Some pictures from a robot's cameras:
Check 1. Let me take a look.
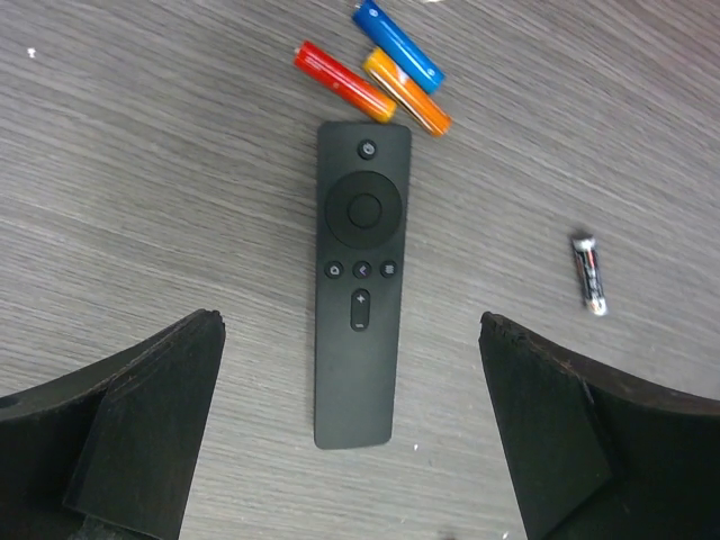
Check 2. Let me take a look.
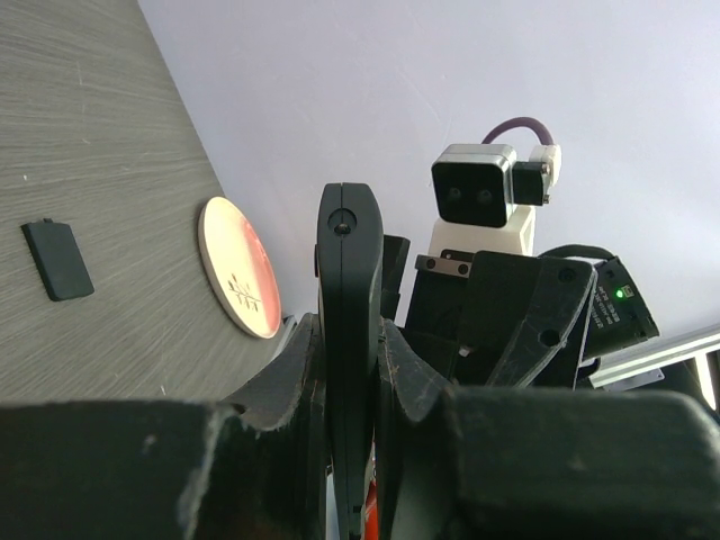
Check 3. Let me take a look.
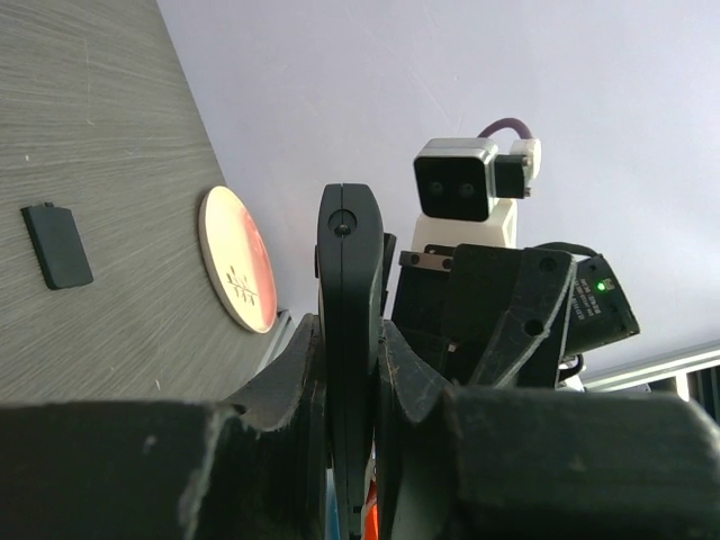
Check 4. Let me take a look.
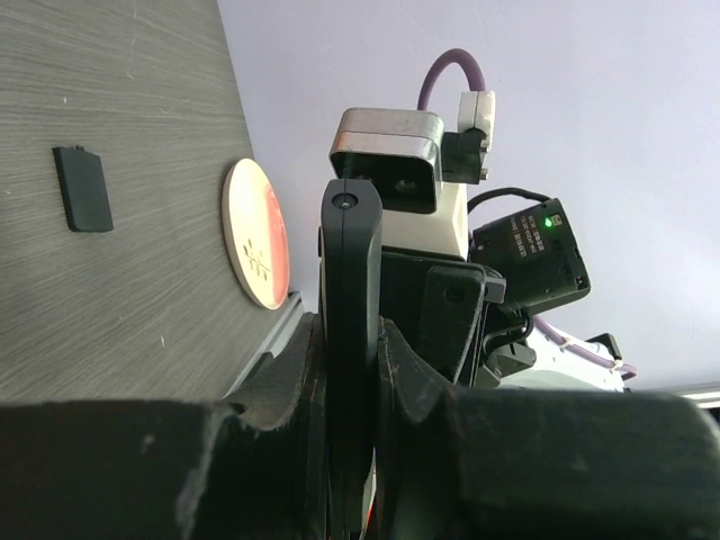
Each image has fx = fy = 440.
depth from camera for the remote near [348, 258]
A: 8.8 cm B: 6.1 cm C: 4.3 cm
A: 8.8 cm
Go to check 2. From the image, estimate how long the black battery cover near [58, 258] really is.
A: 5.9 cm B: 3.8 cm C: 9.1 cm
A: 5.9 cm
